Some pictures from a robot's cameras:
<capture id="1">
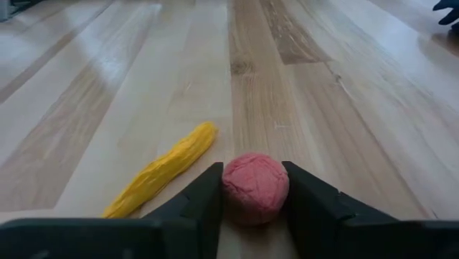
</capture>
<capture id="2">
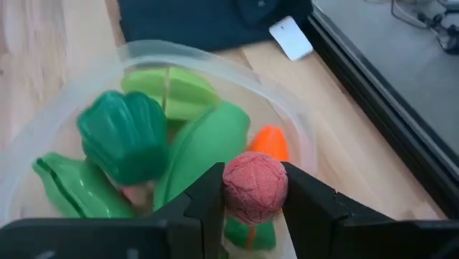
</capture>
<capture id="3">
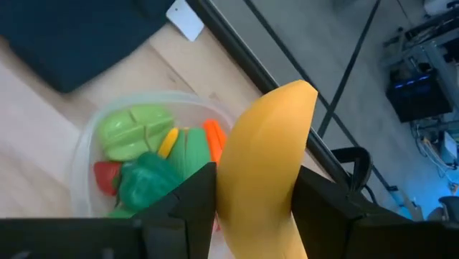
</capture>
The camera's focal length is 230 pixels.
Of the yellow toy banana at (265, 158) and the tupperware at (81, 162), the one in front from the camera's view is the yellow toy banana.
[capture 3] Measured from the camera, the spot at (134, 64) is 27 cm away.
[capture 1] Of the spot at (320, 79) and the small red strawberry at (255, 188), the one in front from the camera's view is the small red strawberry at (255, 188).
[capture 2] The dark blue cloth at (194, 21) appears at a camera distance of 26 cm.
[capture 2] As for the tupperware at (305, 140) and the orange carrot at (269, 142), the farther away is the tupperware.
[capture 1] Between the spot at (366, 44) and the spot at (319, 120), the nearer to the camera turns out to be the spot at (319, 120).
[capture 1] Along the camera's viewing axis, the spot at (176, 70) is 18 cm out.
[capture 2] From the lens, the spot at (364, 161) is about 22 cm away.
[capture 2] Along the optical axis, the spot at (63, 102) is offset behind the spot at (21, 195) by 4 cm.
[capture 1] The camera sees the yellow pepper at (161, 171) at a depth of 10 cm.
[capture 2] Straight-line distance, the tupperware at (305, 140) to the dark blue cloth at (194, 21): 18 cm.
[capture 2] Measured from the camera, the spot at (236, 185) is 9 cm away.
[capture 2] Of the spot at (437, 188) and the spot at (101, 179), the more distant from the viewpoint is the spot at (437, 188).
